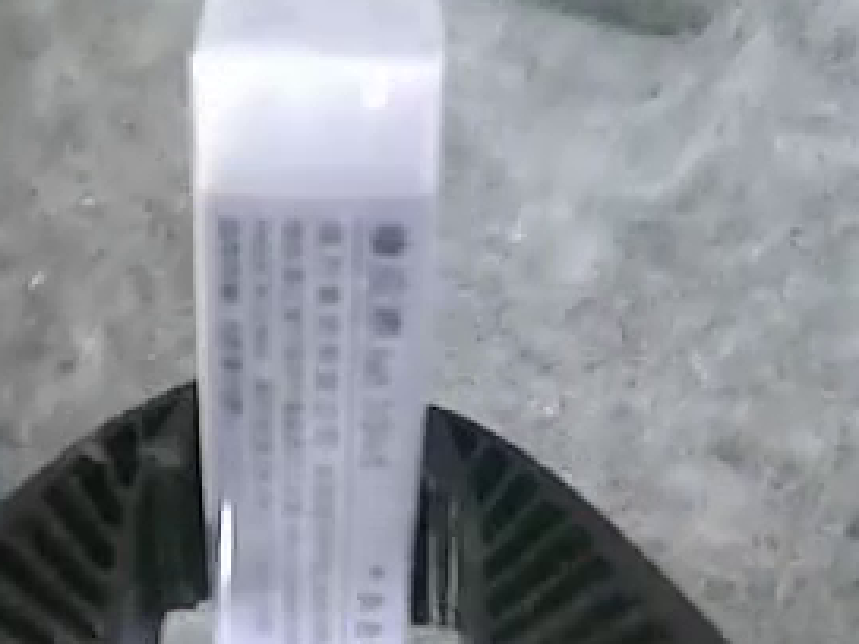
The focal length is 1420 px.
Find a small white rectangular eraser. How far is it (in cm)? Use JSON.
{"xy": [314, 307], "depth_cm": 11.2}
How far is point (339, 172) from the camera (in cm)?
10.6
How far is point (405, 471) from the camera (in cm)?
12.0
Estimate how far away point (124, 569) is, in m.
0.11
